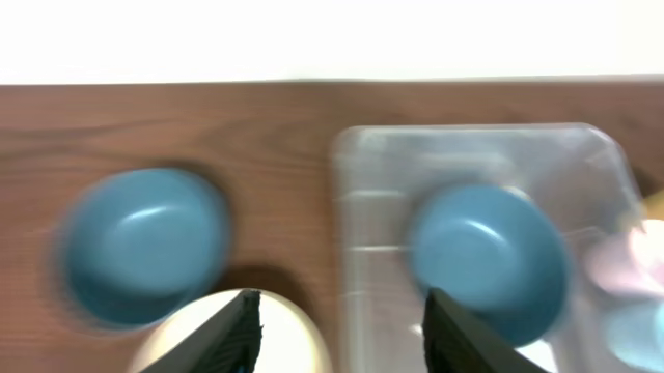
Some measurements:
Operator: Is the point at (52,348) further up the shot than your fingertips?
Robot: No.
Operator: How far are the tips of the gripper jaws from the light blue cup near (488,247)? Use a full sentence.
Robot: Measured from the fingertips, the light blue cup near (488,247) is 35.5 cm away.
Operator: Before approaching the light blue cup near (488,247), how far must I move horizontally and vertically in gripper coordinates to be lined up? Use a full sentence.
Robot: The in-plane displacement from the gripper axis to the light blue cup near (488,247) amounts to 18.2 cm right and 16.7 cm down.
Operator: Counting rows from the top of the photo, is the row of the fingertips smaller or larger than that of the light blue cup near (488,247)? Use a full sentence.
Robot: The row number is larger for the fingertips.
